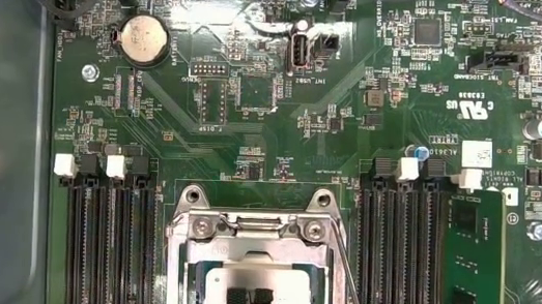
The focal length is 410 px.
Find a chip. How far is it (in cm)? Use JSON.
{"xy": [426, 28], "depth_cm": 17.8}
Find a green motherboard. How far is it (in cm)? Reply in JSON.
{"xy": [287, 88], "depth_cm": 17.8}
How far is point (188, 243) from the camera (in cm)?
17.0
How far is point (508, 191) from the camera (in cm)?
17.6
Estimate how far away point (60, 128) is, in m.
0.18
